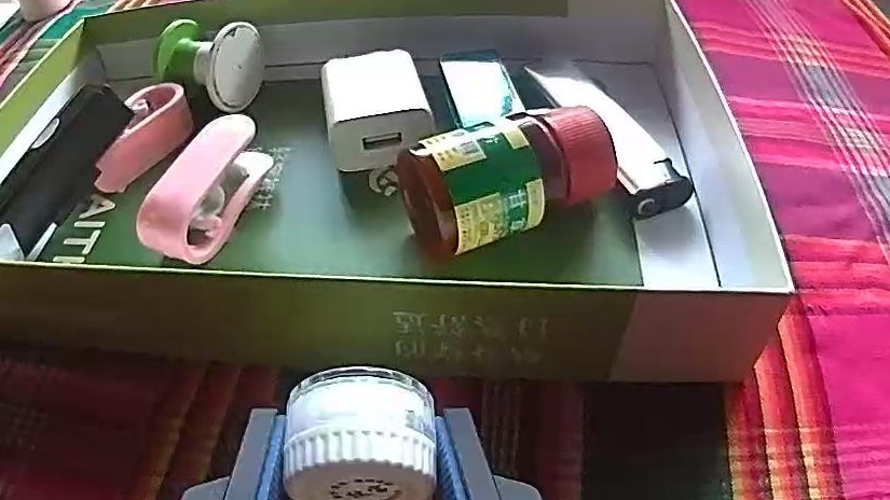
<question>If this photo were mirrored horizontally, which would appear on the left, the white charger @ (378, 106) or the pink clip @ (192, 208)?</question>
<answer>the white charger</answer>
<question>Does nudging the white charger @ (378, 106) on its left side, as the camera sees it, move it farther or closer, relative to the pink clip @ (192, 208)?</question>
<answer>farther</answer>
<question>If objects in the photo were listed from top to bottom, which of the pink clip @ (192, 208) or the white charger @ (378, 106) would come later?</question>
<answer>the pink clip</answer>
